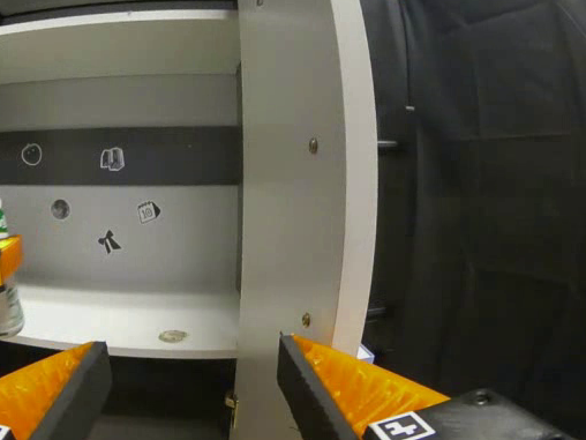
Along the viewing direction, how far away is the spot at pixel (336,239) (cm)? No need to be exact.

16cm

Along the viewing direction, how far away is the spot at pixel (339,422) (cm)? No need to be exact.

9cm

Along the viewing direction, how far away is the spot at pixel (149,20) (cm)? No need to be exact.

35cm

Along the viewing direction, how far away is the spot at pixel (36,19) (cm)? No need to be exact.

49cm

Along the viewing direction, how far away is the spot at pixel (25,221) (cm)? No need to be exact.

58cm

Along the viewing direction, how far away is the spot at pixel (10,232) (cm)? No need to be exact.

58cm

